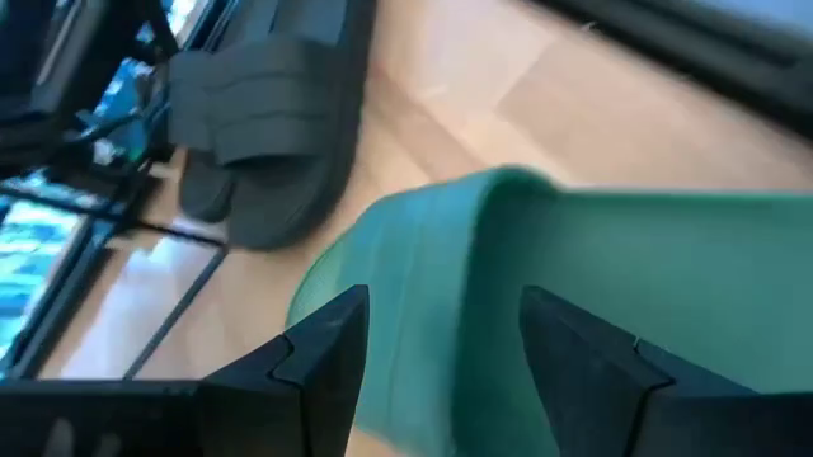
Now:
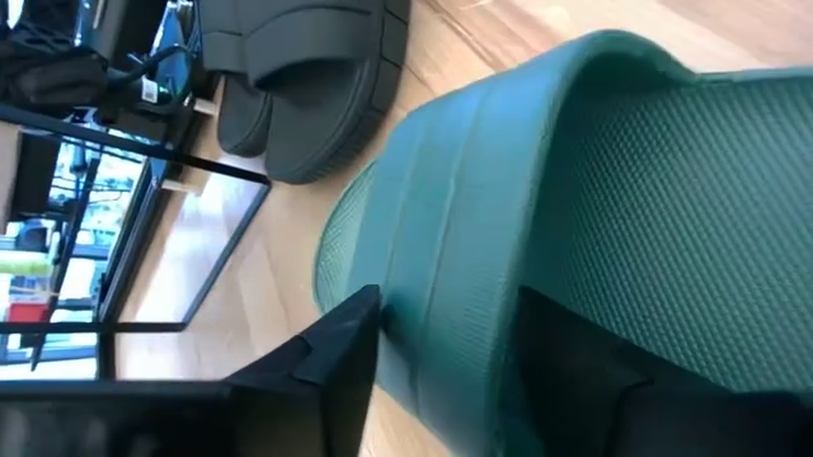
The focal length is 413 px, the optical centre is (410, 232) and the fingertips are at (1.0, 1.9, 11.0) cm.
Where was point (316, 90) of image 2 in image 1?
[279, 174]
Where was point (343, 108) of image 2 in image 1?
[305, 191]
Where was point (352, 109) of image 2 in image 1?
[313, 193]
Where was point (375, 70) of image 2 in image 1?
[332, 165]
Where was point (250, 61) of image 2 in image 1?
[221, 146]
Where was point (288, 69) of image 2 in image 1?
[258, 158]
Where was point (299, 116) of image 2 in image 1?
[262, 192]
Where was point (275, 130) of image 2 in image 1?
[238, 201]
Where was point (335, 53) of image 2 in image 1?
[301, 152]
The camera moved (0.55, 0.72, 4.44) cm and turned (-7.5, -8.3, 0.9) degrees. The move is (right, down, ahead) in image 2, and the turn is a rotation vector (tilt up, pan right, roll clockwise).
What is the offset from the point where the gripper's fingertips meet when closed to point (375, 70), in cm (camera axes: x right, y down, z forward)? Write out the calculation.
In image 1: (332, 165)
Lens distortion: small
Without the rotation = (332, 165) rotated by (7.5, 8.3, -0.9) degrees = (390, 110)
Parallax in y = 110 − 70 = 40 px
Pixels from centre = 110 − 232 = -122 px
Depth = (focal length × move down − pixels from centre × move ahead) / parallax = (413 × 0.72 − (-122) × 4.44) / 40 = (297.36 − (-541.68)) / 40 = 839.04 / 40 = 21.0 cm
Right of the camera = (x − centre x) × depth / focal length = (375 − 410) × 21.0 / 413 = -1.8 cm
Down from the camera = (y − centre y) × depth / focal length = (70 − 232) × 21.0 / 413 = -8.2 cm
From the fingertips = (right, down, depth) − fingertips = (-1.8, -8.2, 21.0) − (1.0, 1.9, 11.0) = (-2.8, -10.1, 10.0) cm
Between the fingers? no
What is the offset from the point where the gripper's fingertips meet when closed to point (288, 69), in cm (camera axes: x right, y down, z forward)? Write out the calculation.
In image 1: (258, 158)
Lens distortion: small
Without the rotation = (258, 158) rotated by (7.5, 8.3, -0.9) degrees = (318, 107)
Parallax in y = 107 − 69 = 38 px
Pixels from centre = 107 − 232 = -125 px
Depth = (focal length × move down − pixels from centre × move ahead) / parallax = (413 × 0.72 − (-125) × 4.44) / 38 = (297.36 − (-555)) / 38 = 852.36 / 38 = 22.4 cm
Right of the camera = (x − centre x) × depth / focal length = (288 − 410) × 22.4 / 413 = -6.6 cm
Down from the camera = (y − centre y) × depth / focal length = (69 − 232) × 22.4 / 413 = -8.8 cm
From the fingertips = (right, down, depth) − fingertips = (-6.6, -8.8, 22.4) − (1.0, 1.9, 11.0) = (-7.6, -10.7, 11.4) cm
Between the fingers? no
